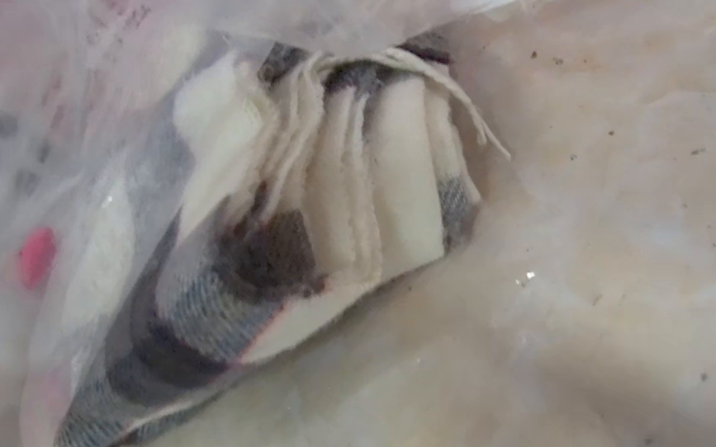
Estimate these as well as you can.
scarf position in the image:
(279, 232)
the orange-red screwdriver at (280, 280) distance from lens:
no orange-red screwdriver visible
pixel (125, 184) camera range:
25 cm
